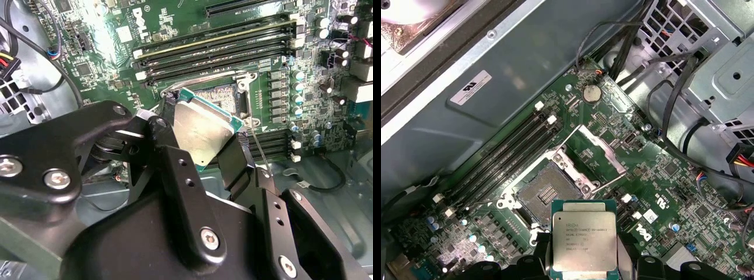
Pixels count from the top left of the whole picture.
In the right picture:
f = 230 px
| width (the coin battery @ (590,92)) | 0.9 in. |
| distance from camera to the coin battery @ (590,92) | 10.3 in. |
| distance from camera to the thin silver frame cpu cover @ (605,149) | 10.2 in. |
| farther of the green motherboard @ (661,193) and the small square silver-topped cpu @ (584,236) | The green motherboard. |
